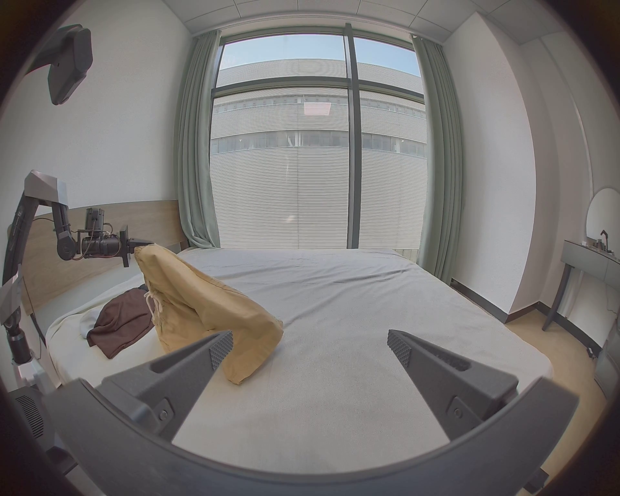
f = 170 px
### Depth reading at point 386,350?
40 cm

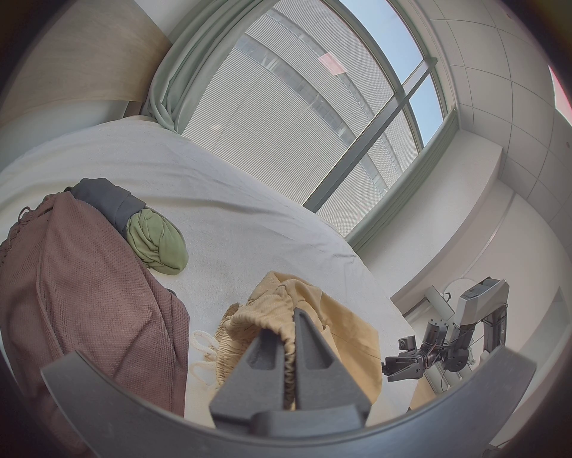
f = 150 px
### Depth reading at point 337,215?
171 cm

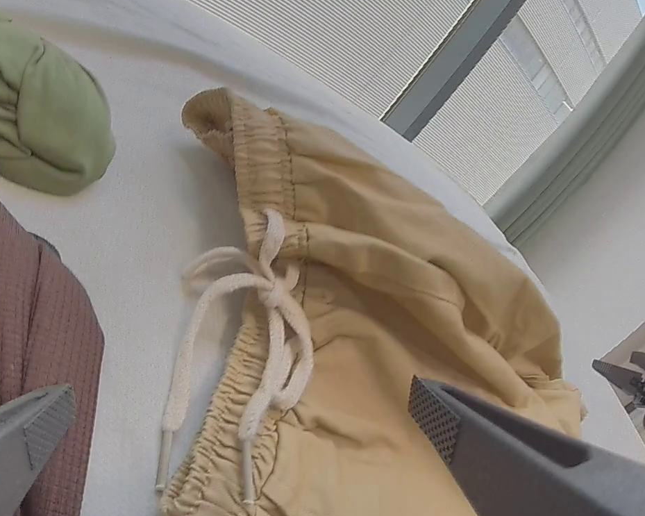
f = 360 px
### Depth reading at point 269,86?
50 cm

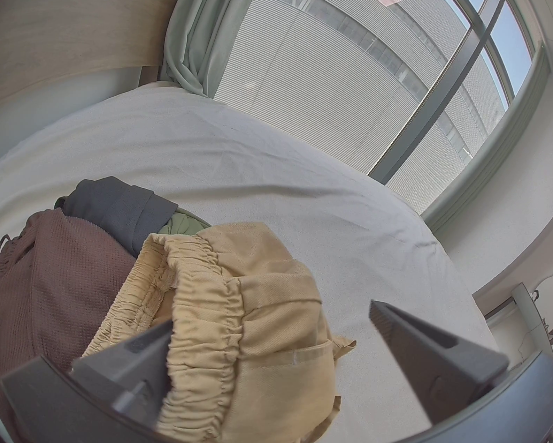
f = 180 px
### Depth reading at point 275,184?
45 cm

